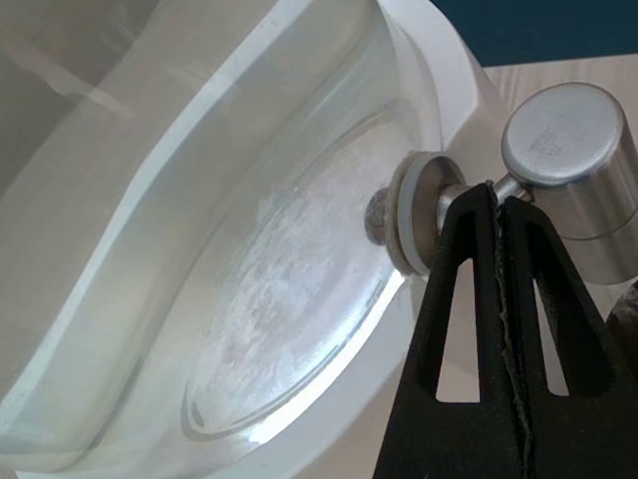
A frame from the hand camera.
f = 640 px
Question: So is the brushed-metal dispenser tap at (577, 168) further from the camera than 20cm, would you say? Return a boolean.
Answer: False

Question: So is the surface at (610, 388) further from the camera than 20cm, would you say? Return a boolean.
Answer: False

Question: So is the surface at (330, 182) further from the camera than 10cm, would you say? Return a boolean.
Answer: True

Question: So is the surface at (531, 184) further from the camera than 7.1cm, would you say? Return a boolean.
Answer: True

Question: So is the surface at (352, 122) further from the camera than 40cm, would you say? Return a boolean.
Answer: False

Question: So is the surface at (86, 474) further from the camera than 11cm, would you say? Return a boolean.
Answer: True

